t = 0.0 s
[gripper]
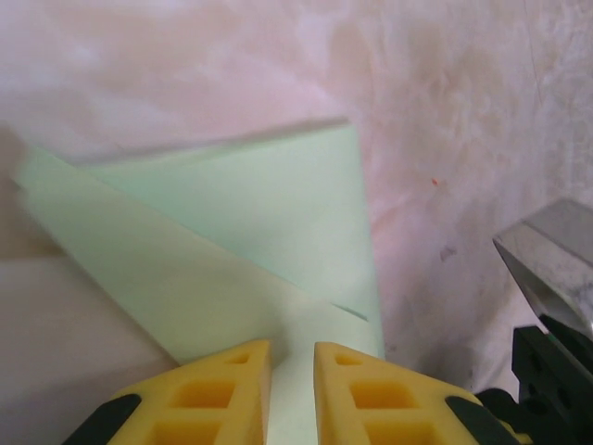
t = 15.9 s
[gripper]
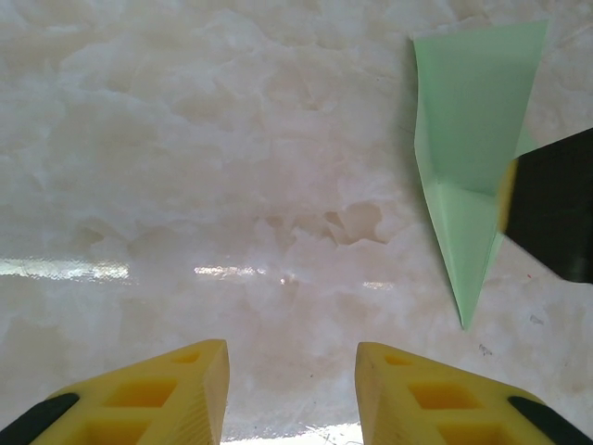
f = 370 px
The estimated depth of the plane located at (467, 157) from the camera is 9.9 in.
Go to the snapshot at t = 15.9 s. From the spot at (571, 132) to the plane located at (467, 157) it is 5.0 in.
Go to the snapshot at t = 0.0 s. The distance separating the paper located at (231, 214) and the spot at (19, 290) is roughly 1.7 in.
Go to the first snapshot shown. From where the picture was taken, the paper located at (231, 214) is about 3.4 in away.
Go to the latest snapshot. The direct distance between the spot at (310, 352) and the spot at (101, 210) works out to 5.4 in.
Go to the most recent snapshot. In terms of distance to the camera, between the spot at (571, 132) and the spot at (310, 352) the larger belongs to the spot at (571, 132).
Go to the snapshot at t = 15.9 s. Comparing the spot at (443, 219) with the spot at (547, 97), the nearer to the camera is the spot at (443, 219).
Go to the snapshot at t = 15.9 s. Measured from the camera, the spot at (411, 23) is 10.2 in away.
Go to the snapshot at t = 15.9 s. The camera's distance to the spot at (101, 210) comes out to 7.2 in.
